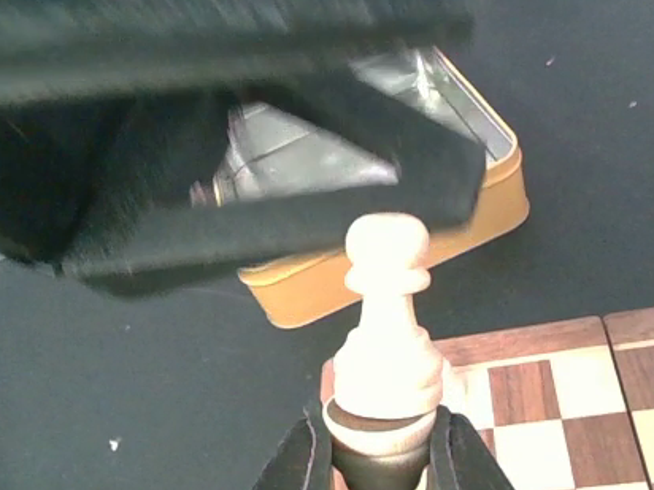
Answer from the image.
Operator: distance the point at x=196, y=308 and the point at x=130, y=107
(Unit: inches)
Robot: 12.4
Operator: What's the depth to the point at x=245, y=133 (inches)?
Robot: 19.6
Operator: Judging from the image, how far is the point at x=643, y=199 from the point at x=369, y=333 (inches)?
Robot: 13.2
Operator: Could you check if the point at x=118, y=452 is closer to the camera than 6.4 inches? True or false?
Robot: False.
Operator: The point at x=118, y=452 from the point at x=245, y=133, distance (inches)?
Robot: 9.9
Operator: What depth does the camera see the point at x=643, y=199 at (inches)?
Robot: 14.2
Operator: Please tell me the depth of the point at x=130, y=107 as seen from the camera. (Unit: inches)
Robot: 5.1
Operator: Are the camera and the point at x=196, y=308 separated by more than 40 inches? True or false?
Robot: False.
